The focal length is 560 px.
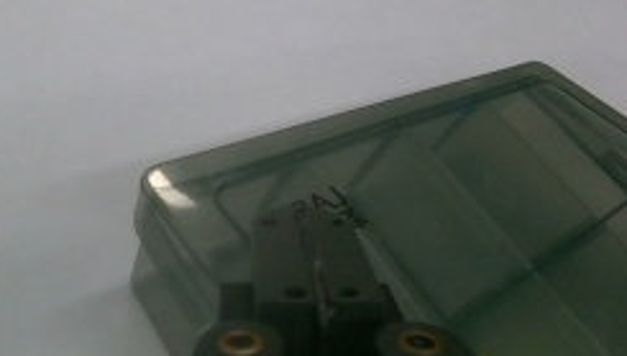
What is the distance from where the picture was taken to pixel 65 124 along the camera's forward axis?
0.19m

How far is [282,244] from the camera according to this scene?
95mm

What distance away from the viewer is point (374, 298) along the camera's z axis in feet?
0.26

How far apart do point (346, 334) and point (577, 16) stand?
1.442 feet

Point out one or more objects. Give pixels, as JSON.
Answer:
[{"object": "box", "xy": [490, 208]}]

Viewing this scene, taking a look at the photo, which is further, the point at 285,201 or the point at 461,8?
the point at 461,8

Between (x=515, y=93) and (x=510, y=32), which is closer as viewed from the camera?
(x=515, y=93)

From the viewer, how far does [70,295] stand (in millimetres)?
149

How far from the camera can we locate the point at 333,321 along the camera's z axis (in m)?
0.08

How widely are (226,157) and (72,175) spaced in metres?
0.07

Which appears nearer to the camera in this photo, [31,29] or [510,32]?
[31,29]

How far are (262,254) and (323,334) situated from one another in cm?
2.0

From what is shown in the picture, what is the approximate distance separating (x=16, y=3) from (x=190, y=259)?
164 mm

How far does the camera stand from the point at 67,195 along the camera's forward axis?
169 mm

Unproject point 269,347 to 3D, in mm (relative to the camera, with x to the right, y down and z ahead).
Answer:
(-6, 22, 69)

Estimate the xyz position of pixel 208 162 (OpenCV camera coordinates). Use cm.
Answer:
(-2.6, -0.4, 13.4)

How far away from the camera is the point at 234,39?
257mm

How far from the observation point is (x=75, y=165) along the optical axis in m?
0.18
